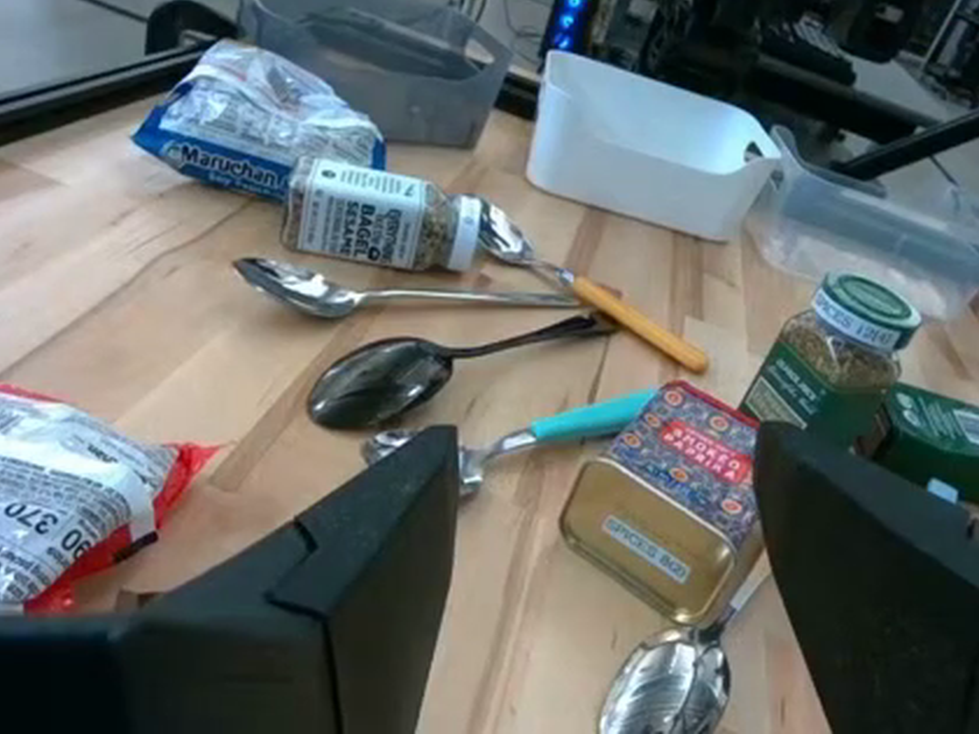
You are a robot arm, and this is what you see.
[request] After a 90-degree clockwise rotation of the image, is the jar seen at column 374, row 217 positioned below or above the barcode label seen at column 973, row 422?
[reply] above
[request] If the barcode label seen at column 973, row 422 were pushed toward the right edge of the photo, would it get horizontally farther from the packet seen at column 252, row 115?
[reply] yes
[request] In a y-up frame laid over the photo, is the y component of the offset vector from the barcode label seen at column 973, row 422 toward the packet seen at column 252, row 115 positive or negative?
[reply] positive
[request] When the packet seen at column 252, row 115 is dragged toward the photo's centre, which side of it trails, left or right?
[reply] left
